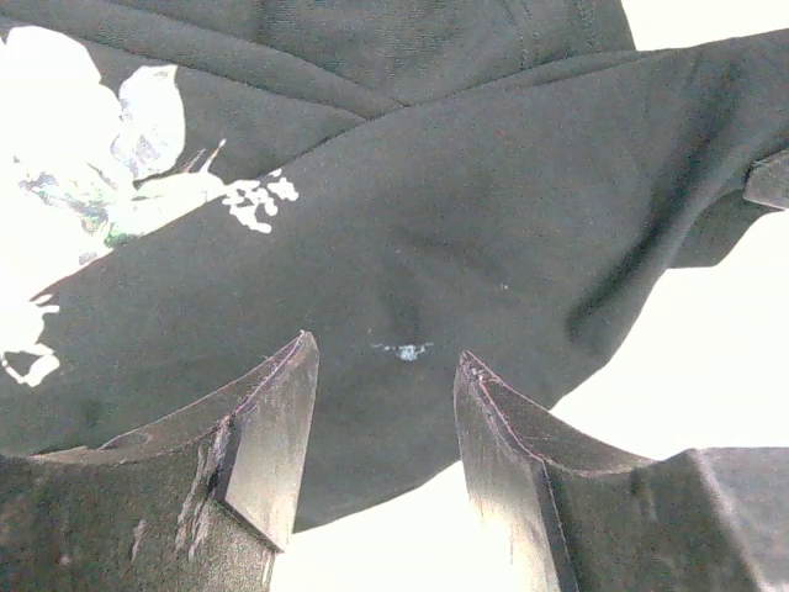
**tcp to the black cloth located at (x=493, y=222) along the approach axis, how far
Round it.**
8 centimetres

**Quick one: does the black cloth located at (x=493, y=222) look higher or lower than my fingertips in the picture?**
higher

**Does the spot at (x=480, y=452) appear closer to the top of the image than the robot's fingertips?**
no

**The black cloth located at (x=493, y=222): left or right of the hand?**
right

